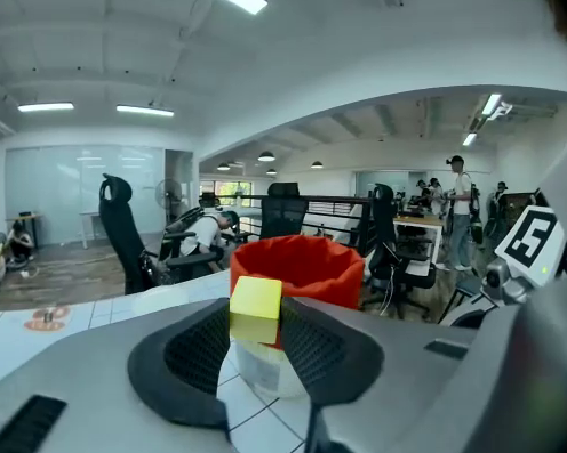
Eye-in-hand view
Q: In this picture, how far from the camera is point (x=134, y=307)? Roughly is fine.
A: About 32 cm
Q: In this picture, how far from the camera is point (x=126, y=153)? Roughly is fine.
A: About 290 cm
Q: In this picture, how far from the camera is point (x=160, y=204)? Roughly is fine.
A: About 378 cm
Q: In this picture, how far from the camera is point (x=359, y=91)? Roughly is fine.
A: About 169 cm
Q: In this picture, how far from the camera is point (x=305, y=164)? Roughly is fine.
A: About 567 cm
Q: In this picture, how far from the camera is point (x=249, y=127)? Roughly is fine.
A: About 298 cm
